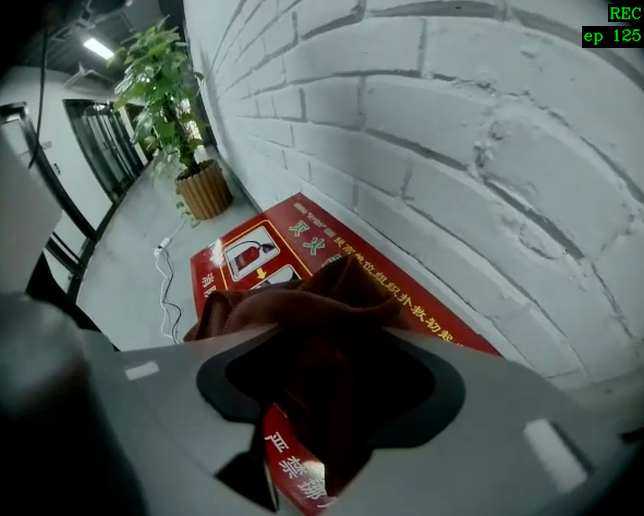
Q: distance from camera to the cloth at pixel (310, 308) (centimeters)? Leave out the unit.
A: 9.3
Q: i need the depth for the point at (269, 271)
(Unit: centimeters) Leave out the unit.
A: 15.9
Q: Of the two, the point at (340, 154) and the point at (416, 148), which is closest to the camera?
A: point at (416, 148)
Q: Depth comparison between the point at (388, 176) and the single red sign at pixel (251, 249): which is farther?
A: single red sign at pixel (251, 249)
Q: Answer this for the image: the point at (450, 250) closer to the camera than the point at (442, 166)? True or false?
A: false
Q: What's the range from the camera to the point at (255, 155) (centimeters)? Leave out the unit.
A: 52.4
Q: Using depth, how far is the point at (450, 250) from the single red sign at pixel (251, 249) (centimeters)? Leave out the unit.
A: 21.4
